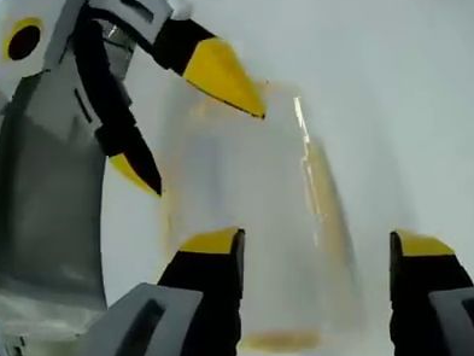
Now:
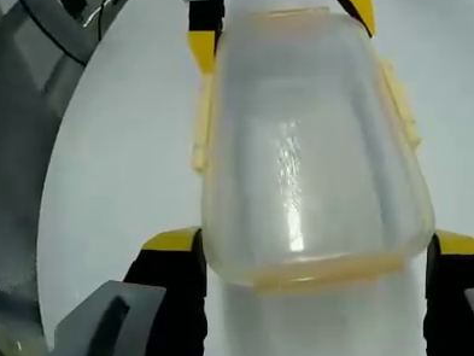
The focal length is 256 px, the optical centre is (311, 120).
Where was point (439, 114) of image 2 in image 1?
[432, 56]
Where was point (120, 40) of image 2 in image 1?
hidden
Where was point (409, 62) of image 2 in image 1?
[402, 19]
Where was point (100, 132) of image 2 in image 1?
[156, 120]
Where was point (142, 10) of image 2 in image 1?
hidden
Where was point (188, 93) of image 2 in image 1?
hidden
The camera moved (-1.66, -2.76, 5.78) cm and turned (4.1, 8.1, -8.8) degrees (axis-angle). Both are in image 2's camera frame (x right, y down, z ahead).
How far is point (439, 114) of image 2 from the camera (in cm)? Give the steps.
In image 1: (432, 56)
Lens distortion: too large to triangulate
Depth: about 22.5 cm
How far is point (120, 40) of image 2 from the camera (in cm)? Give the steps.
In image 1: hidden, so can't triangulate
Depth: about 29.2 cm
